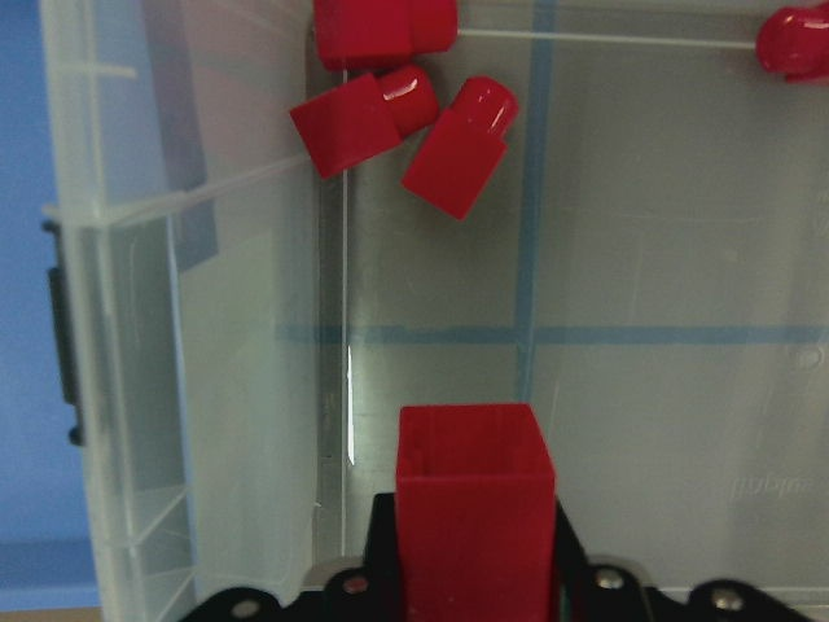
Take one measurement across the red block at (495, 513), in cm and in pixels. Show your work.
Actual span ~ 3.2 cm
Edge pixels: (397, 513), (553, 513)
Span in pixels = 553 - 397 = 156 px
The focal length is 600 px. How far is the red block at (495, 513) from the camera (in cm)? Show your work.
Distance = focal length * actual span / span in pixels = 600 * 3.2 / 156 = 12.3 cm
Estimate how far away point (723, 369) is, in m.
0.325
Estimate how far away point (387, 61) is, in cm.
24.5
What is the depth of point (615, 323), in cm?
31.5
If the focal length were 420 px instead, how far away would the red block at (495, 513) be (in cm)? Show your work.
Distance = focal length * actual span / span in pixels = 420 * 3.2 / 156 = 8.6 cm
